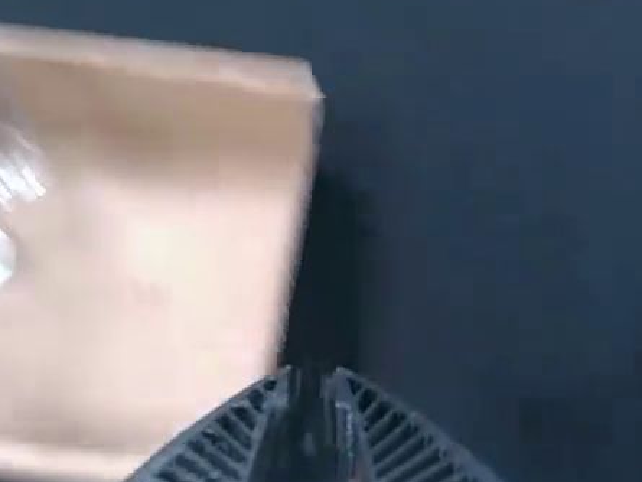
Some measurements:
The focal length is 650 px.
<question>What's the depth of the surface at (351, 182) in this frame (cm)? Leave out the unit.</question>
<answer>27.4</answer>
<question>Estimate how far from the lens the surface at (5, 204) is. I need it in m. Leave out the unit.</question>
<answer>0.265</answer>
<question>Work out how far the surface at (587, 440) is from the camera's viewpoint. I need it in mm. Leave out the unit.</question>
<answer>232</answer>
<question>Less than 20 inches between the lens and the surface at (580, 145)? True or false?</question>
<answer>true</answer>
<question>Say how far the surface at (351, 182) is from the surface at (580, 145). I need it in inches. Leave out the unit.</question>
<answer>4.0</answer>
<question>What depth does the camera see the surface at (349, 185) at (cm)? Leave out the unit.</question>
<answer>27.3</answer>
